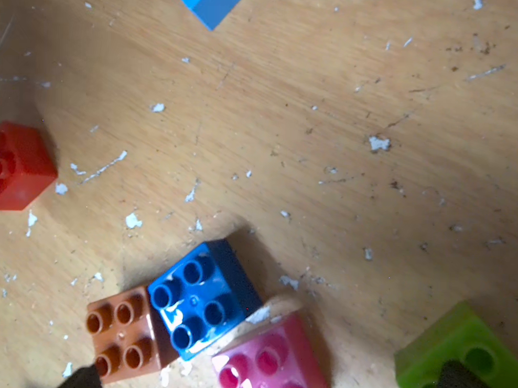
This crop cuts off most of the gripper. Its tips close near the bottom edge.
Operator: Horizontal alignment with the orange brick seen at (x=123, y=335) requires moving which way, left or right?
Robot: left
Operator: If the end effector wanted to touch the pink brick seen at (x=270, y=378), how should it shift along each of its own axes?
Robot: 0.3 centimetres right, then 2.3 centimetres down, then 1.8 centimetres forward
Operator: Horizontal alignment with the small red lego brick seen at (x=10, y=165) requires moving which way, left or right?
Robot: left
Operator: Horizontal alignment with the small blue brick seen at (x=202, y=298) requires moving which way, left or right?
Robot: left
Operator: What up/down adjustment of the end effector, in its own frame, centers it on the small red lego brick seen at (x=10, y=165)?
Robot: 1.8 centimetres up
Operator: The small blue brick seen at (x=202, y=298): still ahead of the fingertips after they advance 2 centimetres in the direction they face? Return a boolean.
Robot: true
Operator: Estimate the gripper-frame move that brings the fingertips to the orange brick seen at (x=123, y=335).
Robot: 5.7 centimetres left, then 2.9 centimetres down, then 4.0 centimetres forward
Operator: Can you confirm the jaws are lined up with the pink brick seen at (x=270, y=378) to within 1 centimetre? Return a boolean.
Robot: false
